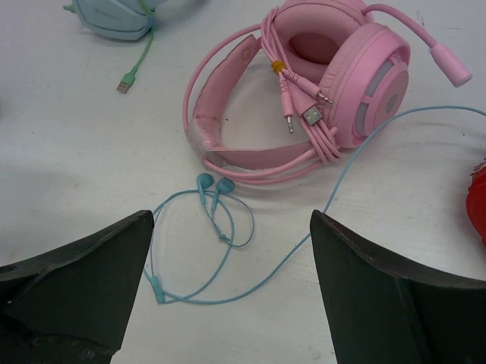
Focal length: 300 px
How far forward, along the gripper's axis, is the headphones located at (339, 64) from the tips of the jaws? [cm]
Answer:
13.6 cm.
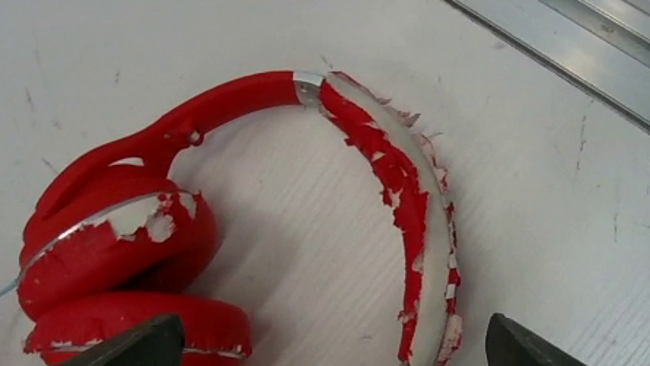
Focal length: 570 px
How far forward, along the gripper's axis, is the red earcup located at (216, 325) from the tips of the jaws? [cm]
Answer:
4.5 cm.
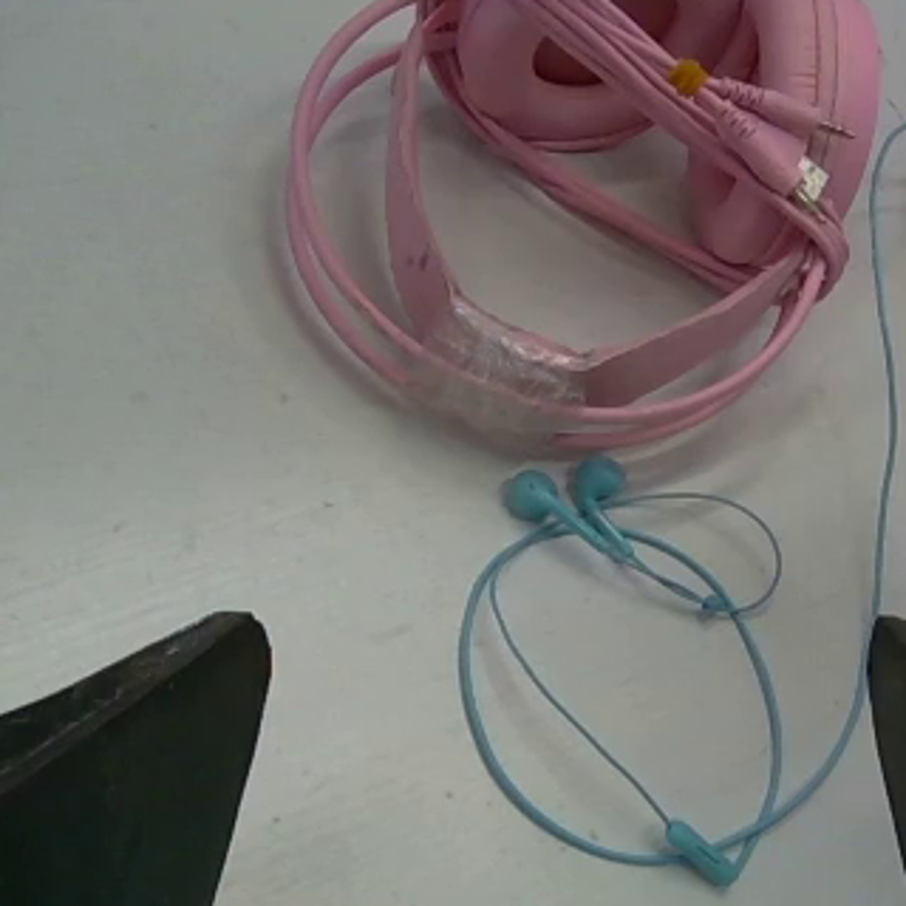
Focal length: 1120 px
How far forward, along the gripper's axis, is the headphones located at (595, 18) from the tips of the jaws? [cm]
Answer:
25.5 cm.
